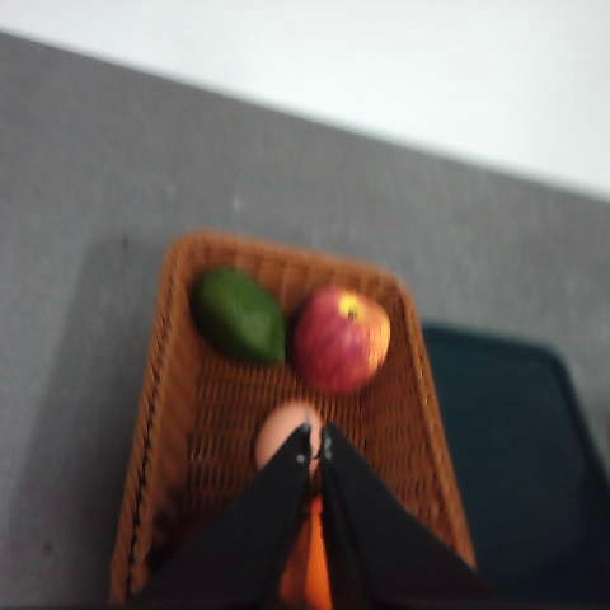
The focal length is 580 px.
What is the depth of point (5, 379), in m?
0.383
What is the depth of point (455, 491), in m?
0.368
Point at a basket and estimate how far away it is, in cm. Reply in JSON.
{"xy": [205, 407], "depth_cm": 40.5}
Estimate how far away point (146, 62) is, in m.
0.658
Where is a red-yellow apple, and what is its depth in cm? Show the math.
Position in the image: (343, 327)
Edges: (321, 388), (359, 295)
Apparent span = √((359 − 321)² + (388 − 295)²) = 100 px
True span ≈ 7.5 cm
Distance from the camera = focal length × true span ÷ apparent span = 580 × 7.5 ÷ 100 = 43.5 cm
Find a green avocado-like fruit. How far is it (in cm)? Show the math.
Position in the image: (235, 311)
Edges: (193, 316), (284, 316)
Apparent span = 284 − 193 = 91 px
True span ≈ 6.5 cm
Distance from the camera = focal length × true span ÷ apparent span = 580 × 6.5 ÷ 91 = 41.4 cm
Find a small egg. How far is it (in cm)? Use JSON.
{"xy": [292, 413], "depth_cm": 37.9}
